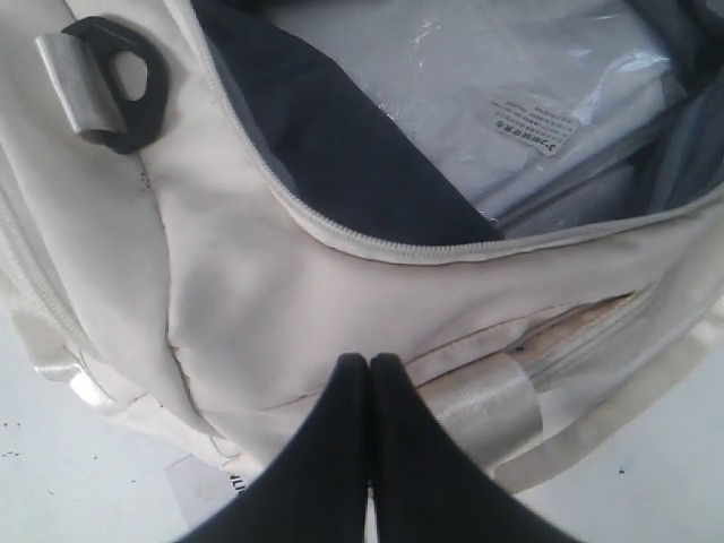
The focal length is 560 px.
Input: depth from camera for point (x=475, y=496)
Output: 6.8 cm
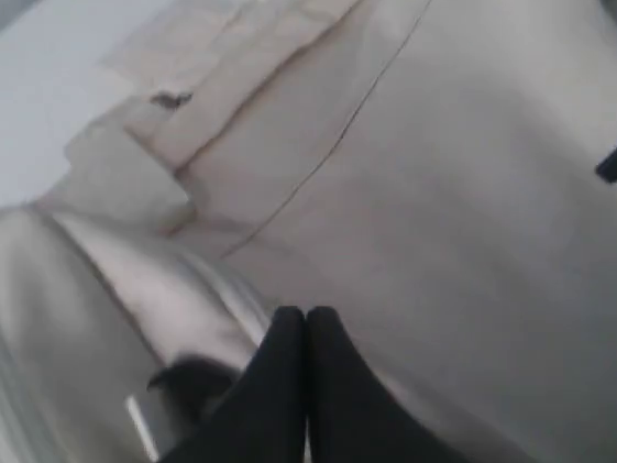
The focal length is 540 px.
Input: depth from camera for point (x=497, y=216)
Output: 24.7 cm
